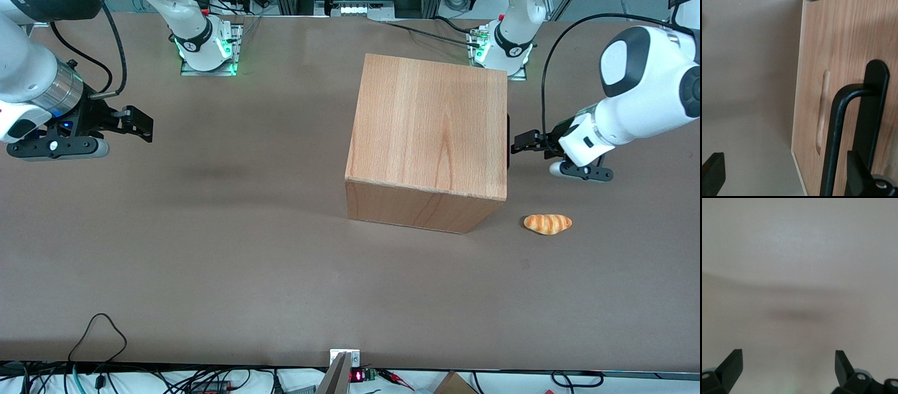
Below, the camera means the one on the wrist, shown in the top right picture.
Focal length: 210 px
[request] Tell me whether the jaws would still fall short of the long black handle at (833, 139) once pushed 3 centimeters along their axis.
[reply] No
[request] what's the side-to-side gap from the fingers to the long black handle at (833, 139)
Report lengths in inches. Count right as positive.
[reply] +1.6
